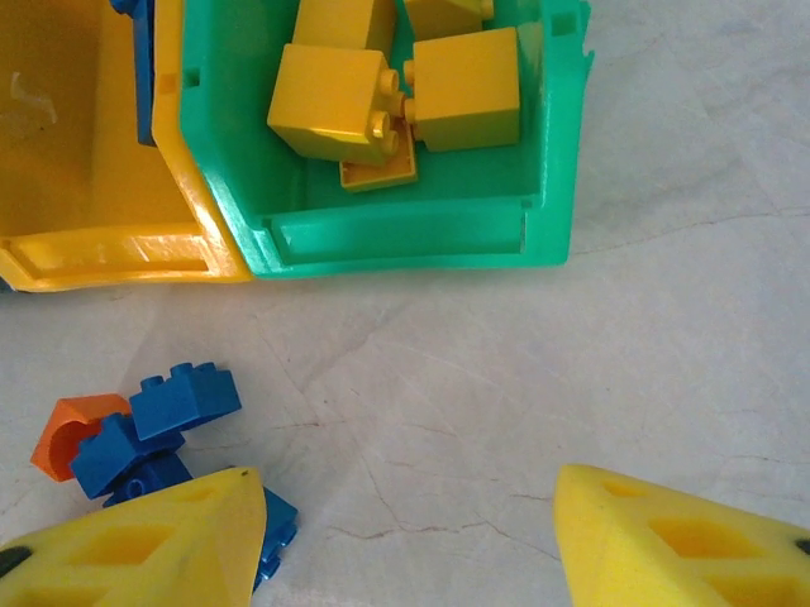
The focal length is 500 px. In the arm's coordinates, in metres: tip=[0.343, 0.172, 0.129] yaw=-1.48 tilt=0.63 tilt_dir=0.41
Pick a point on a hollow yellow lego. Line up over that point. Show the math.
Hollow yellow lego: pixel (462, 76)
Going straight down, the gripper lands at: (469, 427)
Gap right in the picture ~ 0.006 m
Gap up in the picture ~ 0.130 m
Picture right, in the arm's axes = (cos(yaw), sin(yaw)) = (cos(-1.48), sin(-1.48)) = (0.091, -0.996)
Picture up, in the arm's axes = (-sin(yaw), cos(yaw)) = (0.996, 0.091)
Move = gap right * picture right + gap up * picture up = 0.006 * (0.091, -0.996) + 0.130 * (0.996, 0.091) = (0.130, 0.006) m
Goal = tip + move = (0.343, 0.172) + (0.130, 0.006) = (0.473, 0.178) m
Distance to move = sqrt(0.130**2 + 0.006**2) = 0.130 m
Lined up already (within 0.02 m)? 0.130 >= 0.02, so no
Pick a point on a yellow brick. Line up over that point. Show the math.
Yellow brick: pixel (347, 24)
Going straight down, the gripper lands at: (469, 427)
Gap right in the picture ~ -0.038 m
Gap up in the picture ~ 0.157 m
Picture right, in the arm's axes = (cos(yaw), sin(yaw)) = (cos(-1.48), sin(-1.48)) = (0.091, -0.996)
Picture up, in the arm's axes = (-sin(yaw), cos(yaw)) = (0.996, 0.091)
Move = gap right * picture right + gap up * picture up = -0.038 * (0.091, -0.996) + 0.157 * (0.996, 0.091) = (0.153, 0.052) m
Goal = tip + move = (0.343, 0.172) + (0.153, 0.052) = (0.496, 0.224) m
Distance to move = sqrt(0.153**2 + 0.052**2) = 0.162 m
Lined up already (within 0.02 m)? 0.162 >= 0.02, so no
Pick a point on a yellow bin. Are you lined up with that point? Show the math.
Yellow bin: pixel (94, 209)
Going straight down, the gripper lands at: (469, 427)
Gap right in the picture ~ -0.186 m
Gap up in the picture ~ 0.106 m
Picture right, in the arm's axes = (cos(yaw), sin(yaw)) = (cos(-1.48), sin(-1.48)) = (0.091, -0.996)
Picture up, in the arm's axes = (-sin(yaw), cos(yaw)) = (0.996, 0.091)
Move = gap right * picture right + gap up * picture up = -0.186 * (0.091, -0.996) + 0.106 * (0.996, 0.091) = (0.089, 0.195) m
Goal = tip + move = (0.343, 0.172) + (0.089, 0.195) = (0.432, 0.367) m
Distance to move = sqrt(0.089**2 + 0.195**2) = 0.214 m
Lined up (within 0.02 m)? 0.214 >= 0.02, so no
